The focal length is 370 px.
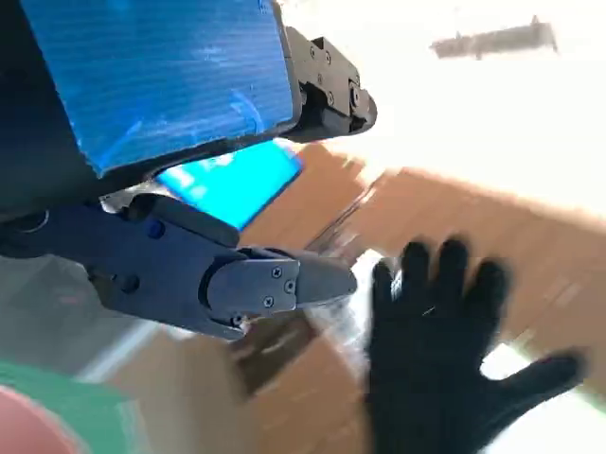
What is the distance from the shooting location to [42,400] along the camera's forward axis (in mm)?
394

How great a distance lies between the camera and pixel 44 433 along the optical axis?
26.7 cm

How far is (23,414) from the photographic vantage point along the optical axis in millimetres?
264

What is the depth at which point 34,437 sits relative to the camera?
0.264 metres
